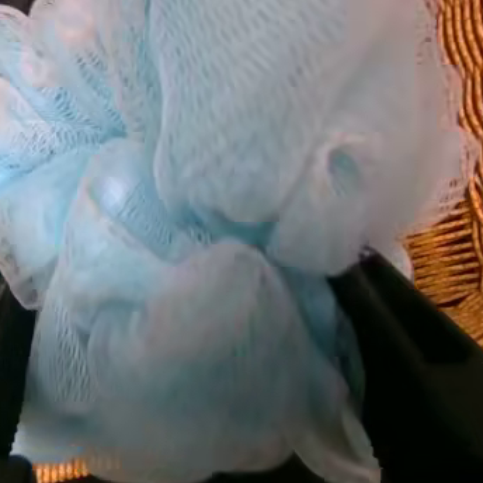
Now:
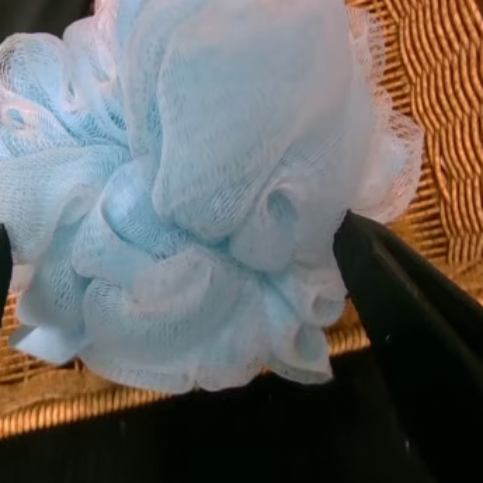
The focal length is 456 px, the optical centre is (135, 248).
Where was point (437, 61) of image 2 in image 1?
[476, 65]
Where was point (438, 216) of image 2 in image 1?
[470, 239]
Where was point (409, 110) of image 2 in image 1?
hidden
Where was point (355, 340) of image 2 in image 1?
hidden
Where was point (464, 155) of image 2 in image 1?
out of view
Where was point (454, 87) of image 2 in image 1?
out of view
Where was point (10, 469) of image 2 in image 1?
out of view
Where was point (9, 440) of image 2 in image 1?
out of view
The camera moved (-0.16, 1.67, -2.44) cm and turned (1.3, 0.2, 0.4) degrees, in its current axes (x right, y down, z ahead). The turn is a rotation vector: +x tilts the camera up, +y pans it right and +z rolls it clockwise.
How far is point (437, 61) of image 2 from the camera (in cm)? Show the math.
In image 1: (476, 65)
Lens distortion: small
Without the rotation = (476, 65) rotated by (-1.3, -0.2, -0.4) degrees = (469, 75)
Parallax in x = 469 - 437 = 32 px
Pixels from centre = 469 - 135 = 334 px
Depth = (focal length · move right - pixels from centre · move ahead) / parallax = (456 · (-0.16) - 334 · (-2.44)) / 32 = (-72.96 - (-814.96)) / 32 = 742 / 32 = 23.2 cm
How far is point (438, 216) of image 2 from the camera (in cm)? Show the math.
In image 1: (470, 239)
Lens distortion: small
Without the rotation = (470, 239) rotated by (-1.3, -0.2, -0.4) degrees = (467, 247)
Parallax in y = 247 - 216 = 31 px
Pixels from centre = 247 - 248 = -1 px
Depth = (focal length · move down - pixels from centre · move ahead) / parallax = (456 · 1.67 - (-1) · (-2.44)) / 31 = (761.52 - 2.44) / 31 = 759.08 / 31 = 24.5 cm
